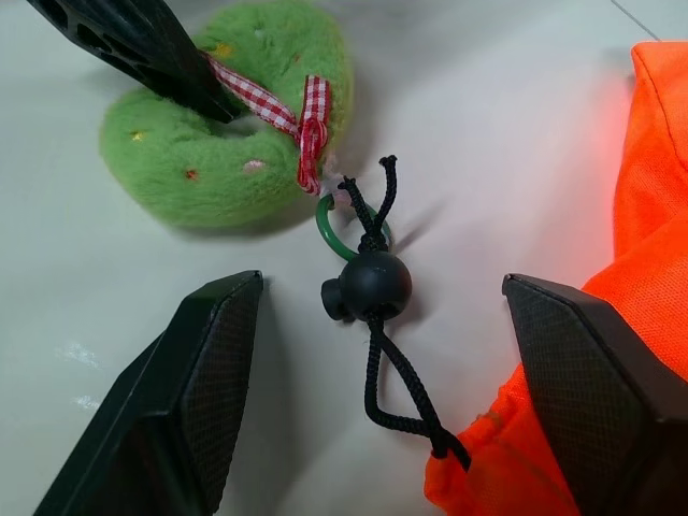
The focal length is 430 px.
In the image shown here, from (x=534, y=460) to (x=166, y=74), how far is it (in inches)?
4.86

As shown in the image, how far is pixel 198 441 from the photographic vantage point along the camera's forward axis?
6.2 centimetres

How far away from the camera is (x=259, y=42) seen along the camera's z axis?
0.119m

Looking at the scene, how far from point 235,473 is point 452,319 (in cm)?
6.1

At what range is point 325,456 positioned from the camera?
8.9cm

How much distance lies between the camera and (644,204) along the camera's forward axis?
0.407ft

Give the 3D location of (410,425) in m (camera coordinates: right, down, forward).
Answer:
(0.014, 0.034, 0.086)

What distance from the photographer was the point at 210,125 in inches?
4.80

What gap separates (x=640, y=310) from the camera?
3.93 inches

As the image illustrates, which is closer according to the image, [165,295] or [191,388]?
[191,388]

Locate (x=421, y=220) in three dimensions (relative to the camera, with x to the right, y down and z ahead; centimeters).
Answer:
(2.4, -1.1, 12.2)

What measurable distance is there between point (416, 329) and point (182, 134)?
7.4 cm

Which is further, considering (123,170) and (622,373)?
(123,170)

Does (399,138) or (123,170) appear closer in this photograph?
(123,170)

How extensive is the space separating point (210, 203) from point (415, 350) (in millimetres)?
60

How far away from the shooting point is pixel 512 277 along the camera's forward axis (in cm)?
10.3

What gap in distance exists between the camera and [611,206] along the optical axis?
13.7 cm
